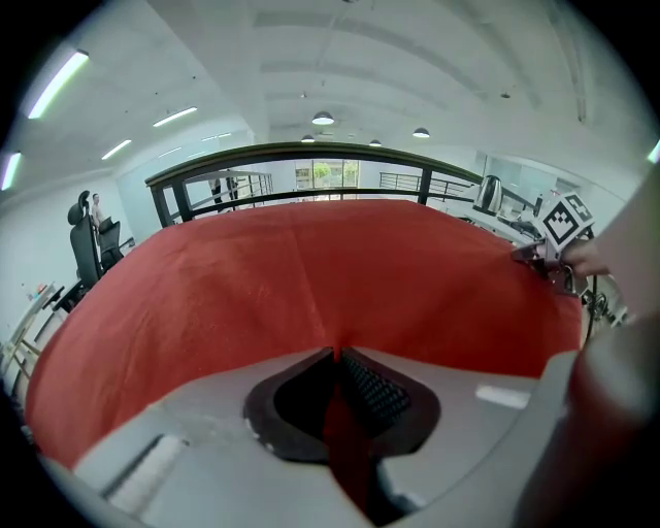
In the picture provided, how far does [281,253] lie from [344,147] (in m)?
0.672

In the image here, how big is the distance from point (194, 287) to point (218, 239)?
0.194 metres

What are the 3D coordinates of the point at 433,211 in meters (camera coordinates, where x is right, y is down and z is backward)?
(0.400, -0.233, -0.548)

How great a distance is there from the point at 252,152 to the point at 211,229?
1.307 feet

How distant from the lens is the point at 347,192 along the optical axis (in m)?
0.785

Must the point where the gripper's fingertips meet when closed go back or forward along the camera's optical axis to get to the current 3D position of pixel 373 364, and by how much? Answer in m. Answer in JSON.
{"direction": "back", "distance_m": 0.028}

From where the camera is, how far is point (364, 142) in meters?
5.613

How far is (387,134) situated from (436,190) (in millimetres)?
3345

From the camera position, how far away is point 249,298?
178 mm

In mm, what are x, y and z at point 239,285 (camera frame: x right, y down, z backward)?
(-133, 22, -198)

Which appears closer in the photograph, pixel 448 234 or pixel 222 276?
pixel 222 276

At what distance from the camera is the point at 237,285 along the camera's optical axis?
198mm

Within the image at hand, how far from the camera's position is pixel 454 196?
0.989 m

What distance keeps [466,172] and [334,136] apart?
647.5 cm

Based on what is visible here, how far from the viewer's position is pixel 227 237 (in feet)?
1.124

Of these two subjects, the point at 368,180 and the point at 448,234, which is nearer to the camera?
the point at 448,234

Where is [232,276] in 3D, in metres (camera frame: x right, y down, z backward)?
(-0.156, 0.012, -0.214)

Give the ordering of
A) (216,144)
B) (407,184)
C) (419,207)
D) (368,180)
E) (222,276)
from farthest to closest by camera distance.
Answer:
(368,180) > (407,184) > (216,144) > (419,207) > (222,276)

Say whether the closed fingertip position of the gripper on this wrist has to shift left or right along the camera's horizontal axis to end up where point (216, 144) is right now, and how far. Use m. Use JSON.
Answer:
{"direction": "left", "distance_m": 3.509}

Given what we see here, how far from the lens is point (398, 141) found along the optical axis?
5384 millimetres

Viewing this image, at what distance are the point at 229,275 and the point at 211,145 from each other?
5.834 metres

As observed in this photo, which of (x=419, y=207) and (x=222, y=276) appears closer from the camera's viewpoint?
(x=222, y=276)

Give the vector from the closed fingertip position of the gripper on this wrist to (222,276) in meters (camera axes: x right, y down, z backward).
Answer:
(-0.184, -0.041, -0.103)

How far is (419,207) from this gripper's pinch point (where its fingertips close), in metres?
0.683

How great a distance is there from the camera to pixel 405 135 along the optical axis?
4927mm

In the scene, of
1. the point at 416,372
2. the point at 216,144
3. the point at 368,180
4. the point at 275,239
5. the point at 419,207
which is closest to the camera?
the point at 416,372

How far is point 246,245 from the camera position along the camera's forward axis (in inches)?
11.78
